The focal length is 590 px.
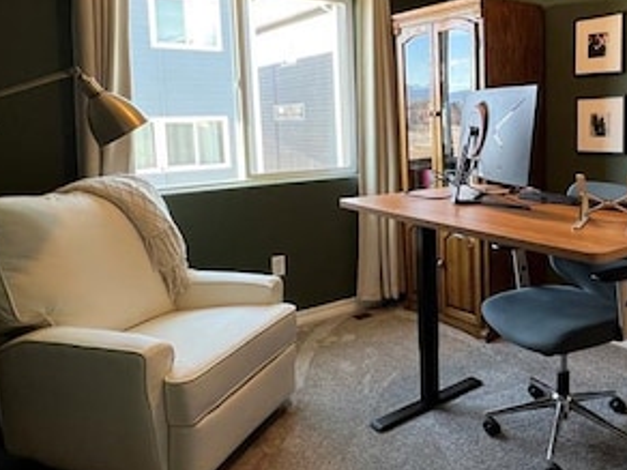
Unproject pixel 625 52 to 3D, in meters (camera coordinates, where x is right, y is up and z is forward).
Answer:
(1.55, 0.91, 2.61)

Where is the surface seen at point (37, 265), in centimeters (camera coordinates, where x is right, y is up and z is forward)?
(-90, -9, 230)

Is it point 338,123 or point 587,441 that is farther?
point 338,123

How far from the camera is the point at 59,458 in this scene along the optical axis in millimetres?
2240

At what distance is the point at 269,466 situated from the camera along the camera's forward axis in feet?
7.39

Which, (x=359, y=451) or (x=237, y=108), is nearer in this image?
(x=359, y=451)

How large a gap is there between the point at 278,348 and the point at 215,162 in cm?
137

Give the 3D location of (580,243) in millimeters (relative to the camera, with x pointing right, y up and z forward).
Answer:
(662, -26, 1362)

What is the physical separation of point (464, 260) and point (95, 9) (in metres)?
2.18

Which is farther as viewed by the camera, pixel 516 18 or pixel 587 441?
pixel 516 18

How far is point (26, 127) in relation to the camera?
9.71ft

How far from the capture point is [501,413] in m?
2.21

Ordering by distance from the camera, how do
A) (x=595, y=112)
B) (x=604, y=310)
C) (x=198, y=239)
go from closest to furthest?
(x=604, y=310) → (x=595, y=112) → (x=198, y=239)

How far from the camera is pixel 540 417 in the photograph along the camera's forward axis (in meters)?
2.31

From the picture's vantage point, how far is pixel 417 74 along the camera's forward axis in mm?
3383

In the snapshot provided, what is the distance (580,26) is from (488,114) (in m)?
1.35

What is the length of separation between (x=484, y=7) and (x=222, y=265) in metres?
1.98

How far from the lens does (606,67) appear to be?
2.71 meters

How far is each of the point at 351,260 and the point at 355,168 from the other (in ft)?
1.93

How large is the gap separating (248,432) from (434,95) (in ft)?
6.56

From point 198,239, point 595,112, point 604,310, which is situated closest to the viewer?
point 604,310

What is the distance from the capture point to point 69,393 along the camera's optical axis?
7.00ft

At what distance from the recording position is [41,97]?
296 cm
